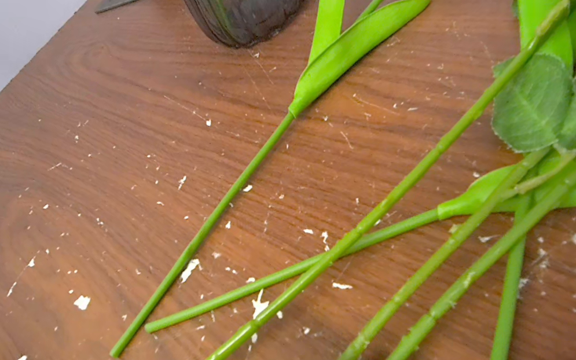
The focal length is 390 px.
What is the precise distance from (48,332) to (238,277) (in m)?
0.14

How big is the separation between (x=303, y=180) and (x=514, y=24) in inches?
5.63

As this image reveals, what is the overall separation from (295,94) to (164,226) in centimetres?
11.8

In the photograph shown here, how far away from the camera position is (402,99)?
0.23 m

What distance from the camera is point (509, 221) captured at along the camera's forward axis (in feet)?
0.54

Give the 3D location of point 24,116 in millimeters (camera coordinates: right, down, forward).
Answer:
(-337, -75, 495)

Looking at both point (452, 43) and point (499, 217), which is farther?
point (452, 43)

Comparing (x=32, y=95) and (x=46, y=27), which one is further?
(x=46, y=27)

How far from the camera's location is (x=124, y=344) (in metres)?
0.21

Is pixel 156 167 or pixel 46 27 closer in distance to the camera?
pixel 156 167

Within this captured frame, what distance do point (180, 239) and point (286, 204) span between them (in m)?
0.07

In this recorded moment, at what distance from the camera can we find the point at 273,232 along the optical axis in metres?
0.21

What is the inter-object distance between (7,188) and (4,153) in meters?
0.08

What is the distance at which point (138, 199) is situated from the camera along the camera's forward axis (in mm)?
287

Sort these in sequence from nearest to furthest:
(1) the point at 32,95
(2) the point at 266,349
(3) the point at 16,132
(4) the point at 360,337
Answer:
(4) the point at 360,337, (2) the point at 266,349, (3) the point at 16,132, (1) the point at 32,95

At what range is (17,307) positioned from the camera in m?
0.28

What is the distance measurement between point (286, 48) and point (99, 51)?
0.31 metres

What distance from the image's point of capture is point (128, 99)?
0.39 m

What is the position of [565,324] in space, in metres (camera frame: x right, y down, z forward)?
(0.098, 0.048, 0.137)

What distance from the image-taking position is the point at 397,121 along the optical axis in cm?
22.2

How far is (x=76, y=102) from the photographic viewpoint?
1.451ft

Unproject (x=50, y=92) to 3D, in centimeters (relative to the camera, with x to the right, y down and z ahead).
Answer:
(-30.5, -10.4, 50.1)

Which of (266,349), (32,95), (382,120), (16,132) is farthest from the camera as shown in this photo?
(32,95)
